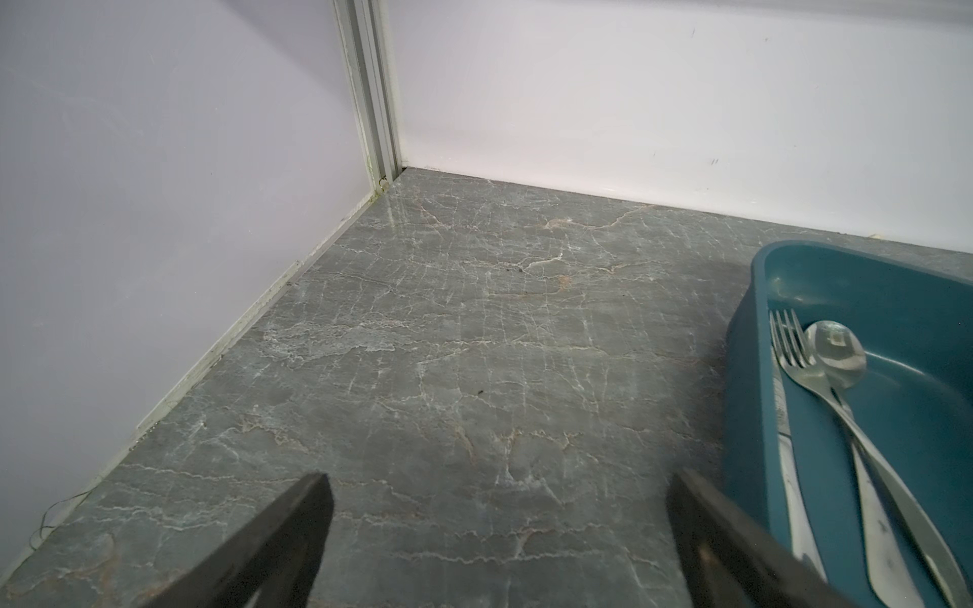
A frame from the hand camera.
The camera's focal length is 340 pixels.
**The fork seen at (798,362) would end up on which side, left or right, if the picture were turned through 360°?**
right

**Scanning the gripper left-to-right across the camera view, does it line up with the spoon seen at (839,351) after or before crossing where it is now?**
after

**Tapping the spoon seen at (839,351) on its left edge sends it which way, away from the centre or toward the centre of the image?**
away from the centre

